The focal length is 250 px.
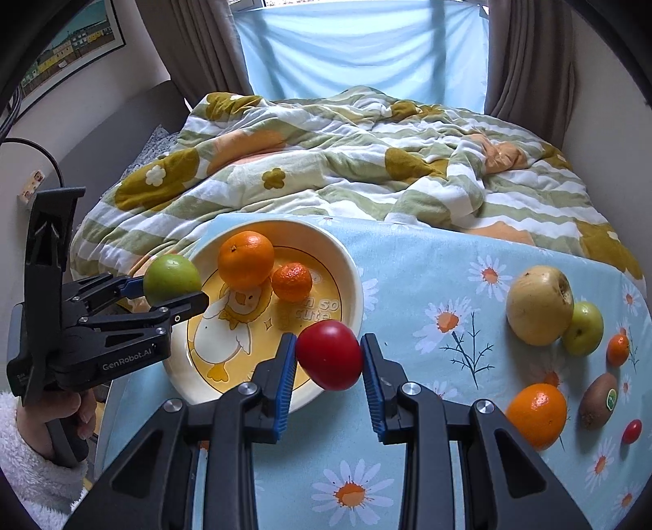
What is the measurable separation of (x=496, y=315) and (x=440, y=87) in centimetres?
135.3

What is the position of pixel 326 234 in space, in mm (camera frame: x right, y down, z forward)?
(0, -41, 230)

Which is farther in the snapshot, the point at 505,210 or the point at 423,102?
the point at 423,102

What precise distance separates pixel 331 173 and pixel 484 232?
1.318ft

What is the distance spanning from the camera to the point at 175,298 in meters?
0.165

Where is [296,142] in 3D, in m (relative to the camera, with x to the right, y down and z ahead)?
(-0.097, -0.442, 0.725)

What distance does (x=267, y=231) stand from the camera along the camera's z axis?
260mm

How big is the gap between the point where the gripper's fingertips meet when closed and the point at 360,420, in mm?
91

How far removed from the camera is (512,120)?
80.4 centimetres

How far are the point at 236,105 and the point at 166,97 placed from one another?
71.3cm

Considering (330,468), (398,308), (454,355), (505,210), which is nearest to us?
(330,468)

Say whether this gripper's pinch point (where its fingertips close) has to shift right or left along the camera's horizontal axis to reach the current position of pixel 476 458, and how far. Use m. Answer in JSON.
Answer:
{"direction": "right", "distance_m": 0.043}

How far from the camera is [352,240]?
270 millimetres

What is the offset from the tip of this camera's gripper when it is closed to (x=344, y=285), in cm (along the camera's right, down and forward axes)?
(1.5, -3.1, 8.7)

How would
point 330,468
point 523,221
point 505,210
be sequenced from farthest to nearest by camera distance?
point 505,210 → point 523,221 → point 330,468

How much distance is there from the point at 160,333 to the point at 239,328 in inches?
4.17

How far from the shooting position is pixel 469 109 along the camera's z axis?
97.8 cm

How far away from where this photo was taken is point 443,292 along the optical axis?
22.0cm

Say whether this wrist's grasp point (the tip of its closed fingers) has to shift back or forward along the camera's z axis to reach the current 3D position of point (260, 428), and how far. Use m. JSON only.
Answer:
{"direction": "back", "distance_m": 0.065}

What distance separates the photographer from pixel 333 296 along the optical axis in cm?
22.7

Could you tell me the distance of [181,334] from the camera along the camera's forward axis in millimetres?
221

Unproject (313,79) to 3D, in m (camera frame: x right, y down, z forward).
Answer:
(-0.072, -1.102, 1.061)

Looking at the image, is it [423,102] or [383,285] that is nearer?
[383,285]

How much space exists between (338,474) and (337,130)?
2.772ft

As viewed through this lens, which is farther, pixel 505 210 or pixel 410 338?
pixel 505 210

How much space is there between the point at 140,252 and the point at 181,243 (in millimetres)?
155

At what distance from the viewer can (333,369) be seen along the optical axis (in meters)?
0.102
